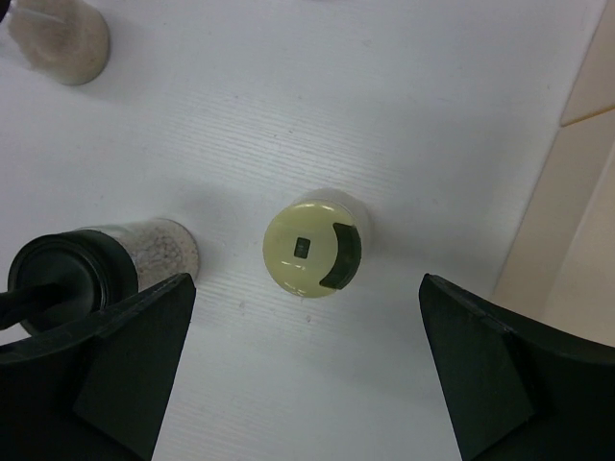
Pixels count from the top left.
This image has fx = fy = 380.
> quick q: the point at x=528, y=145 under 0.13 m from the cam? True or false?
false
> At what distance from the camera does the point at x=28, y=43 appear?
0.235 m
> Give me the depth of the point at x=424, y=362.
0.279 m
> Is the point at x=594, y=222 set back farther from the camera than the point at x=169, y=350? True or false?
true
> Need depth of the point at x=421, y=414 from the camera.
0.282 m
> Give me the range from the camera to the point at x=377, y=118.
0.271 m
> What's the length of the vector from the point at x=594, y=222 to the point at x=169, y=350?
0.278 m
